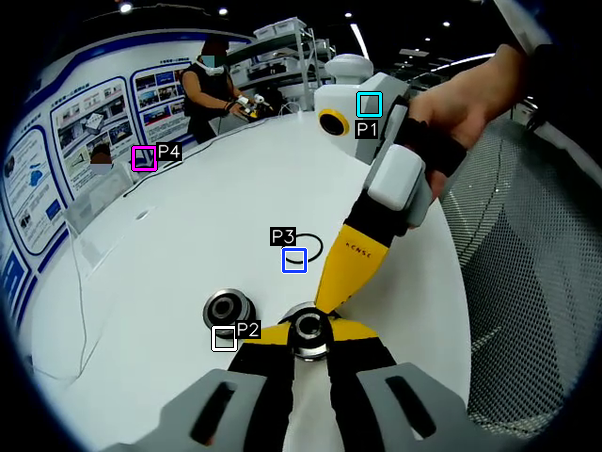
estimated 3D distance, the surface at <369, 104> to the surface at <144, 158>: 241 centimeters.
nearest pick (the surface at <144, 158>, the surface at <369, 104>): The surface at <369, 104>.
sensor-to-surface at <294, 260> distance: 20 centimeters.
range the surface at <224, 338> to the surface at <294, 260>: 10 centimeters.
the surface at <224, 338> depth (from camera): 13 centimeters.
